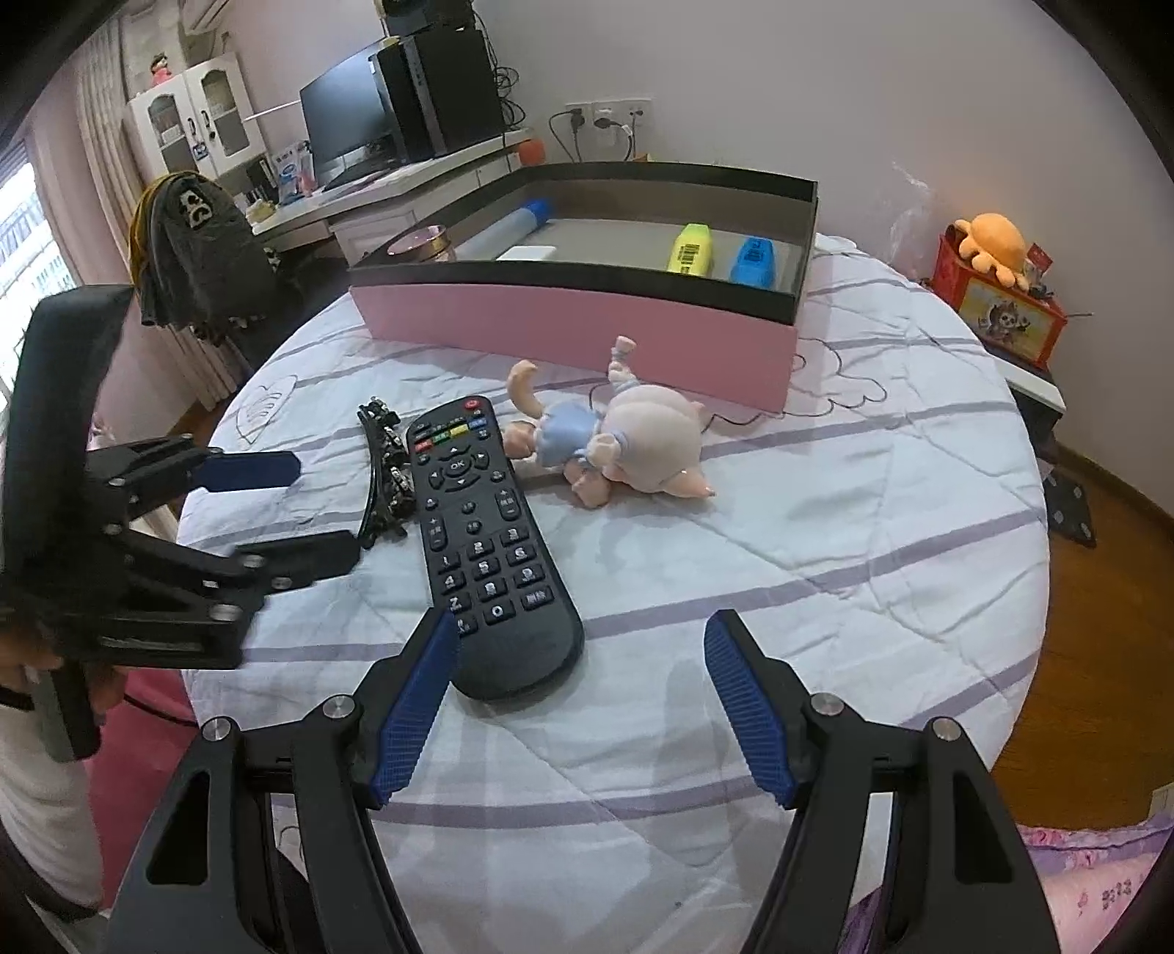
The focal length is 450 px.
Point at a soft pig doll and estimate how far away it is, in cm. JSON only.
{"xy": [642, 442], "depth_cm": 15.1}
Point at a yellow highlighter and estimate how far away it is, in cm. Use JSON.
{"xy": [690, 256], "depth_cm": 25.4}
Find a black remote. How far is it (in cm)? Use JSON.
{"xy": [491, 568], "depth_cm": 14.6}
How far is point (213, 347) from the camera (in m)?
1.539
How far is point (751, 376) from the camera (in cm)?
18.1
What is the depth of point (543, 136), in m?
0.971
